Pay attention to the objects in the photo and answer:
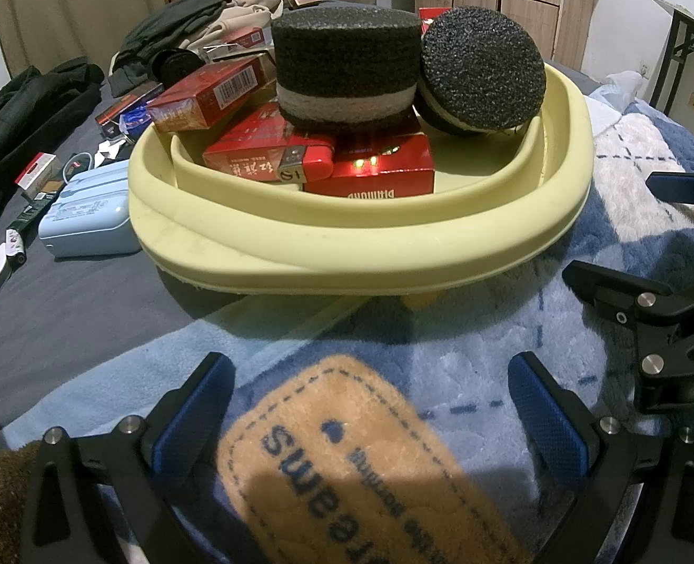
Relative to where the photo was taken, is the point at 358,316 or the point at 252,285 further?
the point at 358,316

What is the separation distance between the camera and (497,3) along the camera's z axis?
1143 mm

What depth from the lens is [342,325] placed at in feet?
0.414

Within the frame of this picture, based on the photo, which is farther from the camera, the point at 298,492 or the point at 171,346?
the point at 171,346

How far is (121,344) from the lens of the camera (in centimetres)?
13.0

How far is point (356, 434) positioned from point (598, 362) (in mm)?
101

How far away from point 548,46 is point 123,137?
6.135 ft

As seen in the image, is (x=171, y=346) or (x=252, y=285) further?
(x=171, y=346)

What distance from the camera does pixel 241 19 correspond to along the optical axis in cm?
39.3

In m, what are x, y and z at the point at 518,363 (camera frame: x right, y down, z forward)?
(0.060, 0.029, 0.101)

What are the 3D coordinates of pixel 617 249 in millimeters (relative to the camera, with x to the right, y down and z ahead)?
(137, -14, 122)

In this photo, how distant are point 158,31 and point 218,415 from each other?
56.8 centimetres

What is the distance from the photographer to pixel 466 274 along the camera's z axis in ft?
0.293

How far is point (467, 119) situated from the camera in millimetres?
133

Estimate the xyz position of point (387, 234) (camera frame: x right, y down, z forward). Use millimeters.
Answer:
(11, -13, 86)

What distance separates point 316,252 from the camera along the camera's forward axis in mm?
87

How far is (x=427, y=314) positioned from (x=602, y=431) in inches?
3.12

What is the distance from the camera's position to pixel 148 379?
0.388ft

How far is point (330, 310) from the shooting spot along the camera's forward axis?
0.130m

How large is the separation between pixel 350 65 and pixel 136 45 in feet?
1.715

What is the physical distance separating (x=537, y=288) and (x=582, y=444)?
0.244ft
